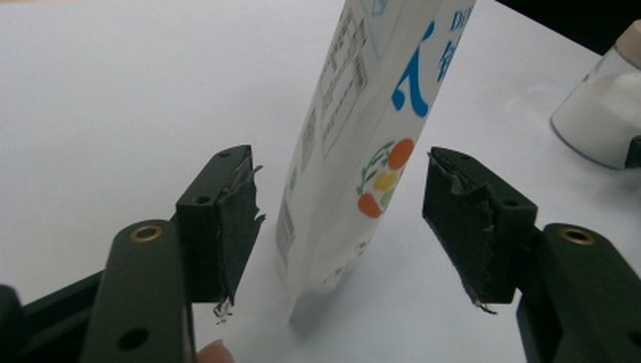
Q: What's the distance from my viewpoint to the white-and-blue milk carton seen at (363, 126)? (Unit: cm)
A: 10.9cm
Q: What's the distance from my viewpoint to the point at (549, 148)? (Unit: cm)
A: 29.5cm
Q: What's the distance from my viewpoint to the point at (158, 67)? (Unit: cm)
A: 25.8cm
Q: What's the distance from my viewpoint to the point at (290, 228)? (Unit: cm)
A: 14.5cm
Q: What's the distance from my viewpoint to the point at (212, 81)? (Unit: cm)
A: 26.0cm
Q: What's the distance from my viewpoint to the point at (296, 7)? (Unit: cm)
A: 38.0cm
